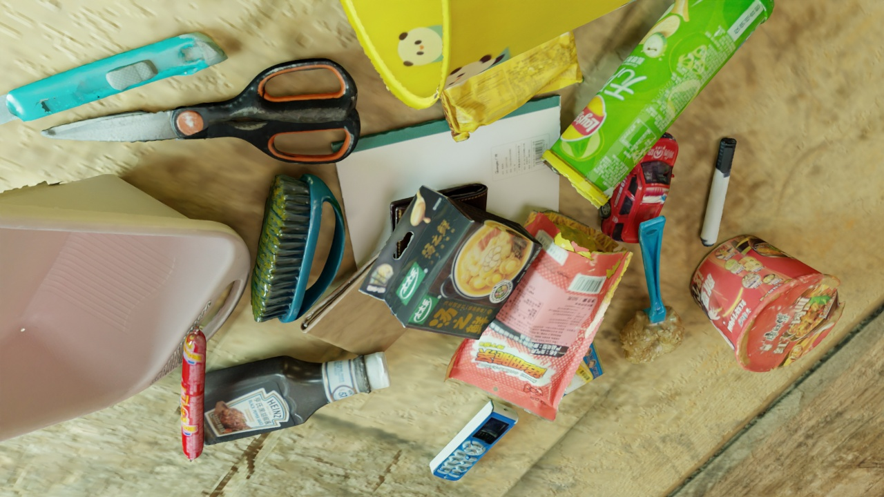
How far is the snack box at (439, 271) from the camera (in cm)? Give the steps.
Edges: (485, 210), (410, 328)
Actual size ≈ 12.5 cm
Size in pixels = √((485 - 410)² + (328 - 210)²) = 140 px
Focal length ≈ 630 px
Distance = focal length × actual size / size in pixels = 630 × 12.5 / 140 = 56.2 cm
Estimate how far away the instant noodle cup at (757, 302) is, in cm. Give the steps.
Edges: (728, 239), (807, 353)
Actual size ≈ 16.1 cm
Size in pixels = √((807 - 728)² + (353 - 239)²) = 139 px
Distance = focal length × actual size / size in pixels = 630 × 16.1 / 139 = 73.0 cm
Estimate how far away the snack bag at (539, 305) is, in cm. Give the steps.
Edges: (585, 226), (499, 398)
Actual size ≈ 19.3 cm
Size in pixels = √((585 - 499)² + (398 - 226)²) = 192 px
Distance = focal length × actual size / size in pixels = 630 × 19.3 / 192 = 63.3 cm
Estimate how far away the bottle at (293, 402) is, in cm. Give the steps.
Edges: (203, 408), (386, 370)
Actual size ≈ 18.4 cm
Size in pixels = √((386 - 203)² + (408 - 370)²) = 187 px
Distance = focal length × actual size / size in pixels = 630 × 18.4 / 187 = 62.0 cm
